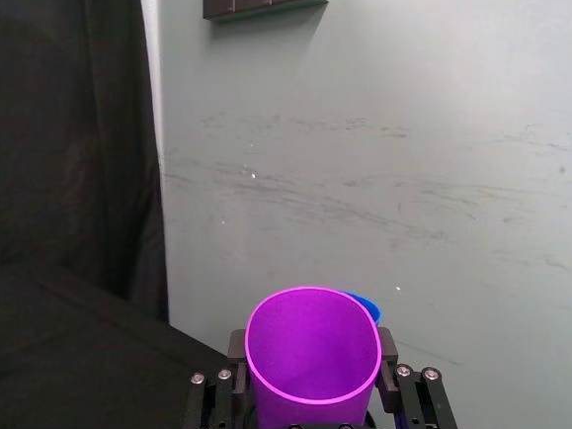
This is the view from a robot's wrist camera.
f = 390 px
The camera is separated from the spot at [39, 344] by 0.484 m.
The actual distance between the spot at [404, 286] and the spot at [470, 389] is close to 0.179 m.
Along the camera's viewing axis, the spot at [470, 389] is 0.582 m out.
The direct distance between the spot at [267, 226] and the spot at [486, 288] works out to 0.411 m.
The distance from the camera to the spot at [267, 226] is 0.791 m.
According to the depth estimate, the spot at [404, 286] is 0.623 m from the camera.
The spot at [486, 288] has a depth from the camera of 0.546 m.
